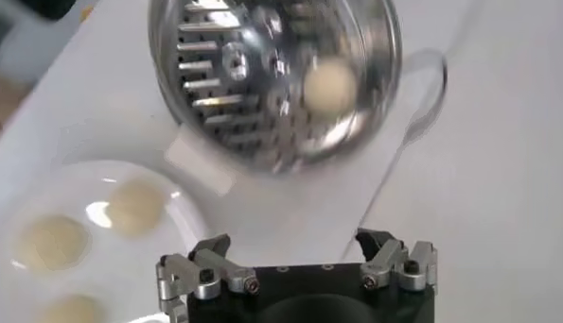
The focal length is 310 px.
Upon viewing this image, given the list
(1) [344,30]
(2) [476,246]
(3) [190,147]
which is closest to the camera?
(3) [190,147]

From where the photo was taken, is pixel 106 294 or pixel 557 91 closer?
pixel 106 294

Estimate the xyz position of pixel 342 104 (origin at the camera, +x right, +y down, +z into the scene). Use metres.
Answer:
(0.077, -0.072, 0.398)

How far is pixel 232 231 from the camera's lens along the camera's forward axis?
0.553 metres

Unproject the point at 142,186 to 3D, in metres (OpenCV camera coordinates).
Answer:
(-0.221, 0.040, 0.489)

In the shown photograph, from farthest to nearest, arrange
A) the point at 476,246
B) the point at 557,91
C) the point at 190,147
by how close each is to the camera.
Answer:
the point at 476,246, the point at 557,91, the point at 190,147

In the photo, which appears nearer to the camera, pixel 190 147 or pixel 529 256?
pixel 190 147

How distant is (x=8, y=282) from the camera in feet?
1.442

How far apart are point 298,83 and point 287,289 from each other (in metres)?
0.312

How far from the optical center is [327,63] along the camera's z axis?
16.26 inches

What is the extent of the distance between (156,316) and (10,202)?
27.8 centimetres

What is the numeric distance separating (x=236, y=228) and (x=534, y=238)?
2.271 ft

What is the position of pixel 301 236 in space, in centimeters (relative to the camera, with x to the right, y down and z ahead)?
(3.8, 14.4, 59.7)

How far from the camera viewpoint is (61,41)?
88.4 centimetres

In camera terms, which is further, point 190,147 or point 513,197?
point 513,197

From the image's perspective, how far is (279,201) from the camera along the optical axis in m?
0.581

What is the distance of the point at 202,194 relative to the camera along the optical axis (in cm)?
53.4

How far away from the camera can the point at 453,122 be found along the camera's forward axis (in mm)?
677

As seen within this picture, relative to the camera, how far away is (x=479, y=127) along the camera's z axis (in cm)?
69.8

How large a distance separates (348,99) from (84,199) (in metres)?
0.417

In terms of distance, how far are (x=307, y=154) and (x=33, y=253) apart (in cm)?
42.8

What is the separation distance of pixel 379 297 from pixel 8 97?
1.308m

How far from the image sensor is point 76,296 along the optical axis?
1.543 feet
